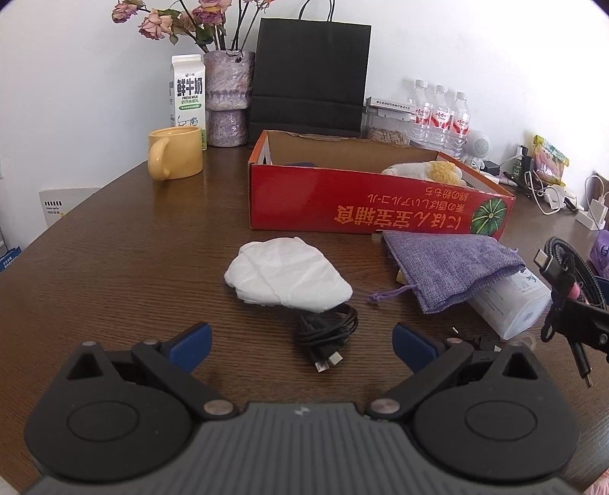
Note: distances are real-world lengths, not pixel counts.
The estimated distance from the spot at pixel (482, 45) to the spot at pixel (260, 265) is 87.7 cm.
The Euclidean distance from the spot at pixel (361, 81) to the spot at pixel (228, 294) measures 55.7 cm.
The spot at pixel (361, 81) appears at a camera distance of 53.6 cm.
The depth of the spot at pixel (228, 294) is 21.0 cm.
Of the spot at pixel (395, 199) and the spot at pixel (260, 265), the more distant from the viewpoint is the spot at pixel (395, 199).
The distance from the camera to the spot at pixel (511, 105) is 60.8 cm.
